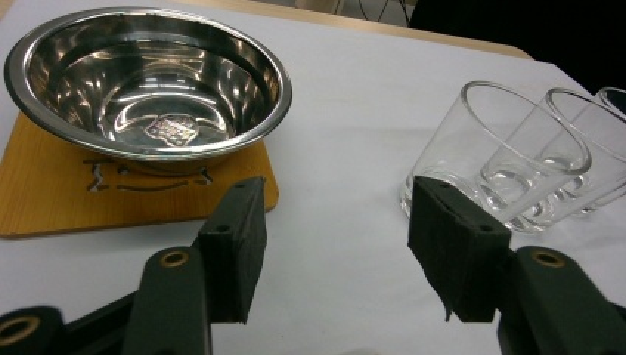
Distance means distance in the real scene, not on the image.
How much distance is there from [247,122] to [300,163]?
0.046 m

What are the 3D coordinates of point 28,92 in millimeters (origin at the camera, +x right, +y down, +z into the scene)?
(-123, -37, 138)

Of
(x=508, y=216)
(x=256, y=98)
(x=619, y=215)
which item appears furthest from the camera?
(x=619, y=215)

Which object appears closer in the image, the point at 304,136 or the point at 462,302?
the point at 462,302

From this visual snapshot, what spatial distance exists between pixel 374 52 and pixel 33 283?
1.194ft

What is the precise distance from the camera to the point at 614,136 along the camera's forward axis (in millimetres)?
223

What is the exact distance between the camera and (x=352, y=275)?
0.179 metres

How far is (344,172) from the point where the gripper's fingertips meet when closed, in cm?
12.0

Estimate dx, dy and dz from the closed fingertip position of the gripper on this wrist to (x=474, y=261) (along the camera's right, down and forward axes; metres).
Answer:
(0.027, 0.011, -0.042)

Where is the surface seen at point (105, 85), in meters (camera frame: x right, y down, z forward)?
(-0.128, -0.058, 0.198)

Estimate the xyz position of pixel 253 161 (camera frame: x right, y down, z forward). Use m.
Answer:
(-0.039, -0.011, 0.210)

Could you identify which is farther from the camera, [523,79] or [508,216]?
[523,79]

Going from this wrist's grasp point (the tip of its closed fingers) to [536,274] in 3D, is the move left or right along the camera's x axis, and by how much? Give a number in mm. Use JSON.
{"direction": "right", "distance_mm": 34}

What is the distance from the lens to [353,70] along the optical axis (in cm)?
33.6

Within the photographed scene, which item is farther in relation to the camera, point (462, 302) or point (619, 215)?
point (619, 215)

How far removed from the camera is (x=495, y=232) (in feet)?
0.226

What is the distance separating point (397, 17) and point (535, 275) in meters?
2.495

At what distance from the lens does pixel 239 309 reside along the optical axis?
74mm

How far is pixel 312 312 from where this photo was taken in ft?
0.525

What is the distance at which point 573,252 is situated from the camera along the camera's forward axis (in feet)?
0.804

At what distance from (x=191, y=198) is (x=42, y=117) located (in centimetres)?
7.5

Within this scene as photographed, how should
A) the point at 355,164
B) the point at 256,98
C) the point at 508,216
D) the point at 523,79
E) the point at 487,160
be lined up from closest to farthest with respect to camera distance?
1. the point at 487,160
2. the point at 508,216
3. the point at 256,98
4. the point at 355,164
5. the point at 523,79

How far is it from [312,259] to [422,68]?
0.990 ft

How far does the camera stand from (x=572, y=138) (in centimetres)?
18.0

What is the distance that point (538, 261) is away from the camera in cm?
6.5

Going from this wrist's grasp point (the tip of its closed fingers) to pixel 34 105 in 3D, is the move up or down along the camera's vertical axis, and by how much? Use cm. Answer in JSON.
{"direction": "up", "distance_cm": 3.8}
